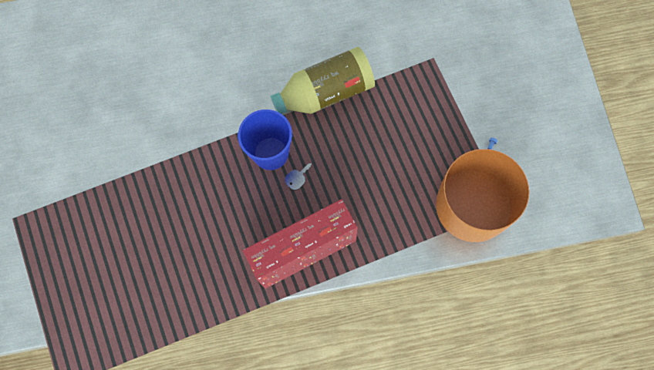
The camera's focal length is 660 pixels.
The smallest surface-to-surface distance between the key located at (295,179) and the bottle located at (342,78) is 0.07m.
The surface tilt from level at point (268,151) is 0 deg.
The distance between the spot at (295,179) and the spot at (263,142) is 0.07m.
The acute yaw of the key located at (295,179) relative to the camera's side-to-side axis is 46 deg.
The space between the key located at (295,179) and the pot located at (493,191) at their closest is 0.18m.
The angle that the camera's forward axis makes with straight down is 16 deg.
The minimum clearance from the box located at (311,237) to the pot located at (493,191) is 0.12m.
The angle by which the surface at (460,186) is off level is 0 deg.
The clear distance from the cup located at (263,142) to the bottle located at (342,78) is 0.02m.
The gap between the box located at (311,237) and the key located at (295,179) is 0.06m.
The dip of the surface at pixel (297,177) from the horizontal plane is 0 deg.
